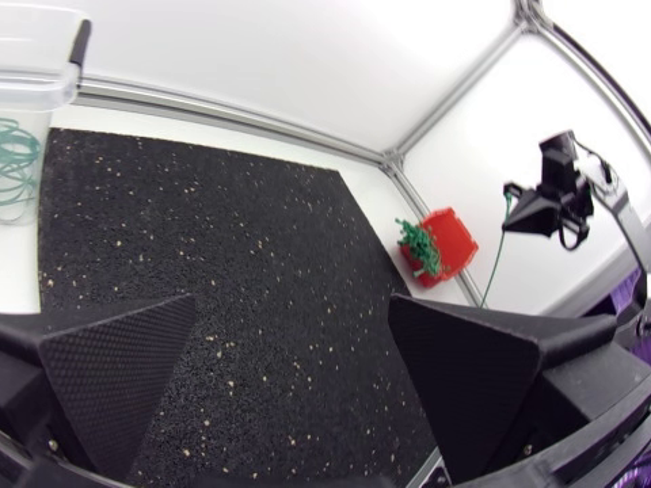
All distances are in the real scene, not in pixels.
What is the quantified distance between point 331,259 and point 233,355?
0.820 ft

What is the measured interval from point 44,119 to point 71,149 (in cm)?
17.9

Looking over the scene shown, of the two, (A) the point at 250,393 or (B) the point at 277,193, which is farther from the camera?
(B) the point at 277,193

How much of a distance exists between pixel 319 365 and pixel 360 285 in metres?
0.18

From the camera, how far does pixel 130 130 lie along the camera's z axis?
372 millimetres

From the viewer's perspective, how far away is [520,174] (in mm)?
773

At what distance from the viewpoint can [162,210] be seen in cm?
32.7

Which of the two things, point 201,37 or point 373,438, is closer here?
point 373,438

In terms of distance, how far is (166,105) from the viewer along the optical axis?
0.43 metres

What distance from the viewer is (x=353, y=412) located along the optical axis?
13.61 inches

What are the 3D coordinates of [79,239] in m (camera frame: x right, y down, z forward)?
(-0.241, 0.000, 0.233)

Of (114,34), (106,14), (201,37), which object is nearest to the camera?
(106,14)

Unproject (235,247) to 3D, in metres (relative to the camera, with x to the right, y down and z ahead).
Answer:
(-0.113, 0.005, 0.375)

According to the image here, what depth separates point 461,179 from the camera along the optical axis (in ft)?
2.94

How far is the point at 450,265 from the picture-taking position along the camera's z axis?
2.655 feet

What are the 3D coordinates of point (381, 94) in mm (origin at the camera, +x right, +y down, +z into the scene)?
(160, -396, 747)

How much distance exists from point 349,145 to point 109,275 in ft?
2.35

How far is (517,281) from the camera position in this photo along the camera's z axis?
800mm

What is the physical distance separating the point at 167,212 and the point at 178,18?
1.027 feet

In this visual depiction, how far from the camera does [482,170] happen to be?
2.795ft

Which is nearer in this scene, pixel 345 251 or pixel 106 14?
pixel 106 14

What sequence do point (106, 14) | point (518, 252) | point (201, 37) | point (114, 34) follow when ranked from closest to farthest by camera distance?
point (106, 14), point (114, 34), point (201, 37), point (518, 252)

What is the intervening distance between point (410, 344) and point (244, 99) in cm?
60.1
